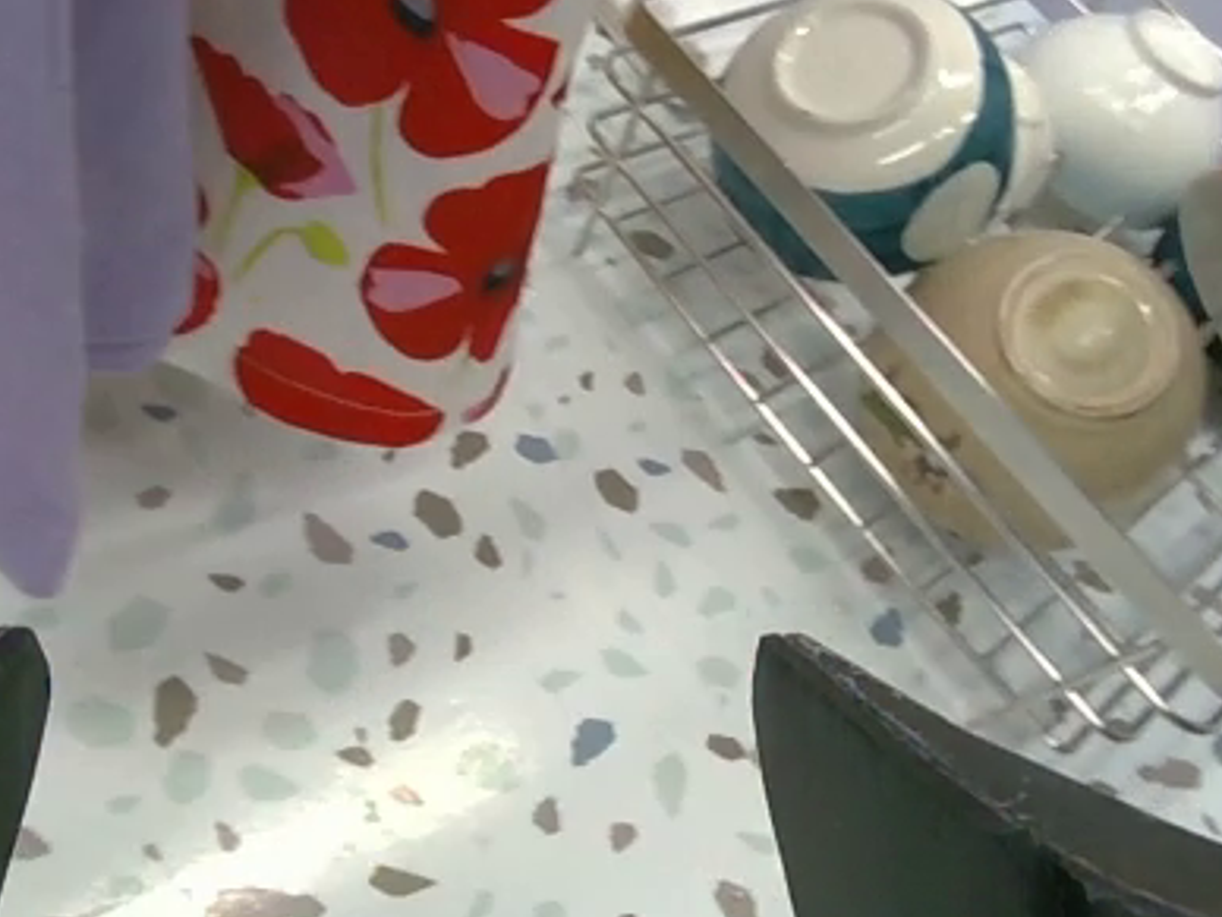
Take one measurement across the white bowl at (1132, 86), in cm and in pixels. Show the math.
Real size ~ 10.1 cm
Opposite edges: (1112, 16), (1162, 221)
Size in pixels = sqrt((1162 - 1112)**2 + (221 - 16)**2) = 211 px
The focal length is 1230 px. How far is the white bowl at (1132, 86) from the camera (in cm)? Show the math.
Depth = focal length * real size / size in pixels = 1230 * 10.1 / 211 = 58.9 cm
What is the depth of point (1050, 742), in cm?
44.3
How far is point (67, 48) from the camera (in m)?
0.144
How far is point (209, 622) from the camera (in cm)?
36.2
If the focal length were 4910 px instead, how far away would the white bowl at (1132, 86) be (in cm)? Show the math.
Depth = focal length * real size / size in pixels = 4910 * 10.1 / 211 = 235.0 cm
